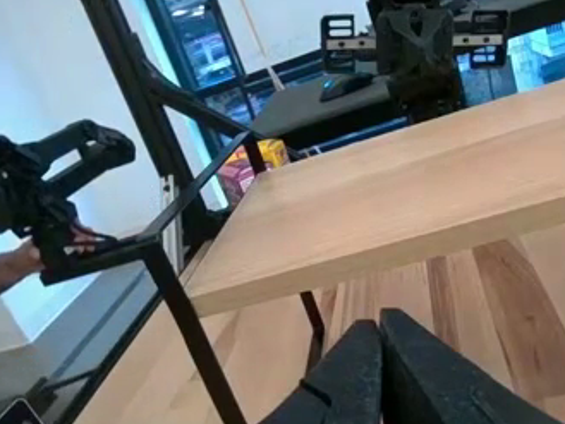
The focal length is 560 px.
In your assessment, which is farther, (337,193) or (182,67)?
(182,67)

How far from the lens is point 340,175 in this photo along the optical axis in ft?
1.136

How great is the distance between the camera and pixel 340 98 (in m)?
1.152

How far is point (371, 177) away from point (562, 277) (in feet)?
0.678

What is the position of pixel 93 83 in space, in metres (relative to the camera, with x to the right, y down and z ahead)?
(-0.913, -0.625, 2.827)

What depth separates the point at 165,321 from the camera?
2.053 ft

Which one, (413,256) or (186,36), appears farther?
(186,36)

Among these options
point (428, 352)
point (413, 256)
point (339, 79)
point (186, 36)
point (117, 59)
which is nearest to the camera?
point (428, 352)

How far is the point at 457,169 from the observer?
0.922 ft

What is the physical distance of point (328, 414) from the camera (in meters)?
0.064

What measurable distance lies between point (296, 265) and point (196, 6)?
3.091 meters

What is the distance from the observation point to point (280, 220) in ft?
1.016

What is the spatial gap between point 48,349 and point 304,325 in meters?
2.684

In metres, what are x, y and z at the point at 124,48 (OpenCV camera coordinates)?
(-0.197, -0.205, 0.732)

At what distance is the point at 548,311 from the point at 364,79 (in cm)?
90.3

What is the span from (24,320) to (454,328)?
9.144 ft

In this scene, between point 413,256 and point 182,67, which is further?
point 182,67

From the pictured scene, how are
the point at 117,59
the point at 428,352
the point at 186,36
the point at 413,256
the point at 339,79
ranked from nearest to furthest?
the point at 428,352 → the point at 413,256 → the point at 117,59 → the point at 339,79 → the point at 186,36

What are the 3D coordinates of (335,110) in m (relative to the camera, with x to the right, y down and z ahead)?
(0.104, -0.192, 1.070)

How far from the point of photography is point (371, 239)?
9.42 inches

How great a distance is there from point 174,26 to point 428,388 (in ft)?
10.976

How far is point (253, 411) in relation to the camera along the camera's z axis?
1.346 feet

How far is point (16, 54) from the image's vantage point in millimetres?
2501
